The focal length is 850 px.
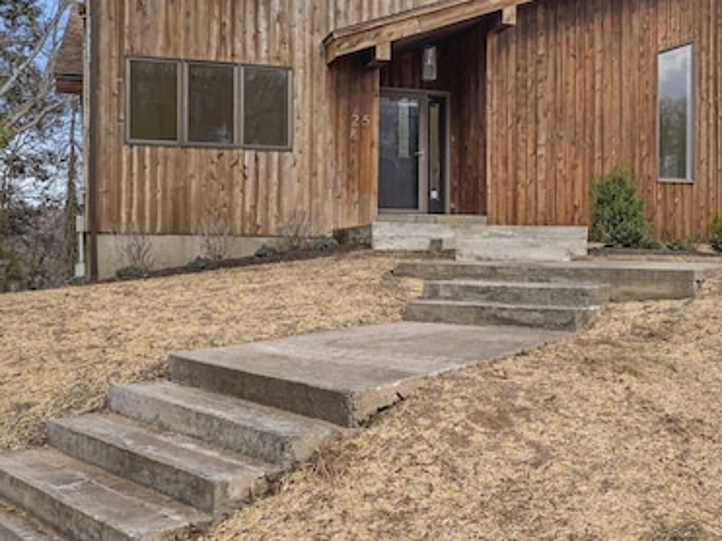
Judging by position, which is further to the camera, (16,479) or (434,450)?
(16,479)

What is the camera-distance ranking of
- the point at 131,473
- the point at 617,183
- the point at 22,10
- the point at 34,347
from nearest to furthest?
the point at 131,473, the point at 34,347, the point at 617,183, the point at 22,10

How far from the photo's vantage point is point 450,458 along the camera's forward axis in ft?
10.7

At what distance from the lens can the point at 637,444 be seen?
130 inches

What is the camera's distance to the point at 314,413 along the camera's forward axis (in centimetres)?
383

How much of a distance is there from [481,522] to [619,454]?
70 cm

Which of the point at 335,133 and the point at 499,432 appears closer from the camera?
the point at 499,432

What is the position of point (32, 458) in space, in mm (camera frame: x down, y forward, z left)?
(964, 4572, 1679)

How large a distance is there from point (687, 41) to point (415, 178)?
433cm

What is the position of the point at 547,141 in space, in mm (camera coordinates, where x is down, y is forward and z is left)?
(-1717, 11128, -2478)

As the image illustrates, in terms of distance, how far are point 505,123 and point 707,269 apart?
5.25 m

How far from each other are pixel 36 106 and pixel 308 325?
61.6ft

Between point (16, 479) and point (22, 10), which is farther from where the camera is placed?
point (22, 10)

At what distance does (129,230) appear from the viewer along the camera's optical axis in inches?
429

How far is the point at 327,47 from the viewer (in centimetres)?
1109

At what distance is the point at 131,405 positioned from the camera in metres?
4.77

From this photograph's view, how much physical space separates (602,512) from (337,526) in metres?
0.92

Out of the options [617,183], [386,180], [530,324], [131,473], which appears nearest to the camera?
[131,473]

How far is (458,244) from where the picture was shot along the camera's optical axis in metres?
8.59

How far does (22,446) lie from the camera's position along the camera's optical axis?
4852mm

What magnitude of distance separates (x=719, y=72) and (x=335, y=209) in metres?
5.81

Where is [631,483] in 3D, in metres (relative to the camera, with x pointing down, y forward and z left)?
(0.77, 3.02, -0.98)

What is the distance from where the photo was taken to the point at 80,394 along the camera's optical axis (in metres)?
5.25
